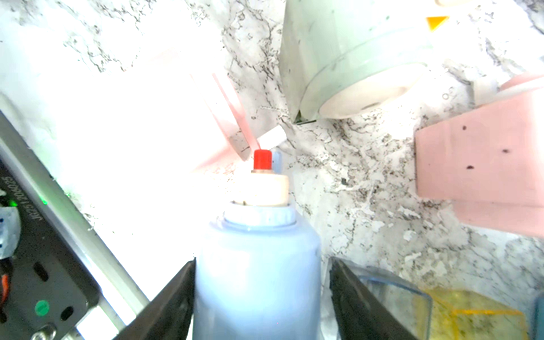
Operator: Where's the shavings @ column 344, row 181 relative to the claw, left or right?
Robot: Right
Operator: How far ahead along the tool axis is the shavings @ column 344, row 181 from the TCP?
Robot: 7.1 cm
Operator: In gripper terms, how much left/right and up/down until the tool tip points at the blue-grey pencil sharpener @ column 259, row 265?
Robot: Left: 0.2 cm, then up: 3.2 cm
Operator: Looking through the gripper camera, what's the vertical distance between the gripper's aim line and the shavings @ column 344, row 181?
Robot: Up: 0.7 cm
